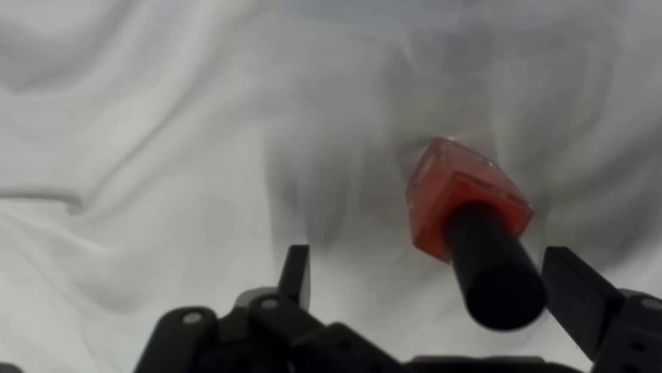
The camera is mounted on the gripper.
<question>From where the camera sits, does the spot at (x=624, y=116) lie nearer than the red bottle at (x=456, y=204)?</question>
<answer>nope</answer>
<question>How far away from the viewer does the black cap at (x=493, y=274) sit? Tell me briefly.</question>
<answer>It's about 91 mm away.</answer>
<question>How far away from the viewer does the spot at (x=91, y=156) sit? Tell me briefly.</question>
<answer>That's 175 mm.</answer>
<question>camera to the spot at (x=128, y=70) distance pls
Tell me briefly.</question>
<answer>160 mm.</answer>
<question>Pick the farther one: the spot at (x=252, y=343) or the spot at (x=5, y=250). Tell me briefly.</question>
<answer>The spot at (x=5, y=250), by depth.</answer>
